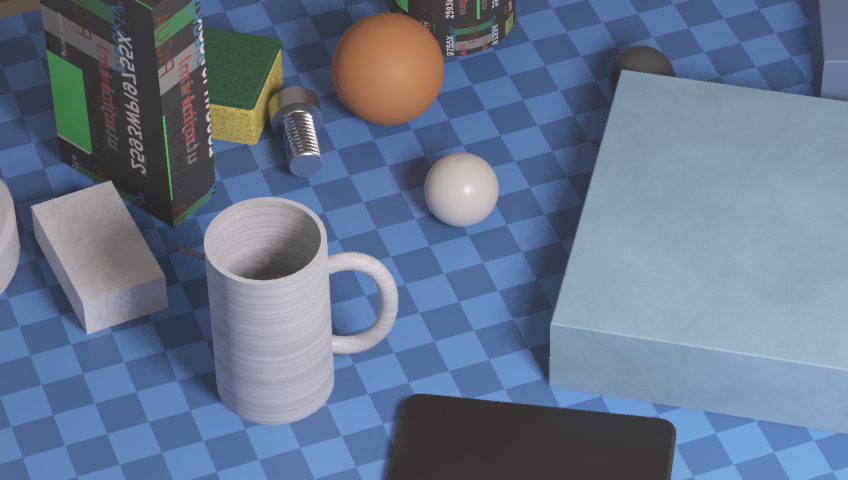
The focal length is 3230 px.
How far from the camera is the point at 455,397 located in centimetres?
176.1

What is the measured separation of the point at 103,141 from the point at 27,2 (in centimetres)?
121.8

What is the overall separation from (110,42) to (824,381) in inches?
17.16

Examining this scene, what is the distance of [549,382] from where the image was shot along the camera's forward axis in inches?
69.84

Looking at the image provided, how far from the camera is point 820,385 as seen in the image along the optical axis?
67.96 inches

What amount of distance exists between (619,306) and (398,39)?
23.7cm

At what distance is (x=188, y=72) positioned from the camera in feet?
5.92

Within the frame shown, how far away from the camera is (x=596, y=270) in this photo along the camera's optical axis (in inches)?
69.59

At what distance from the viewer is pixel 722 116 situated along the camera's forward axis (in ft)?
6.08

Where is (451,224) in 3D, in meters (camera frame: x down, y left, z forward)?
(-0.009, -0.016, 1.852)

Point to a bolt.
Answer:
(298, 127)

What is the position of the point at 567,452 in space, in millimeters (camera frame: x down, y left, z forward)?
(114, -77, 1732)

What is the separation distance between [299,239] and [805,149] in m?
0.30

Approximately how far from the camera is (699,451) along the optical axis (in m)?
1.74

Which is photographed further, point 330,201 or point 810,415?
point 330,201

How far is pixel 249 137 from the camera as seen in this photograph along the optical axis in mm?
1910

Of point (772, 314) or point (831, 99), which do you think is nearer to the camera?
point (772, 314)
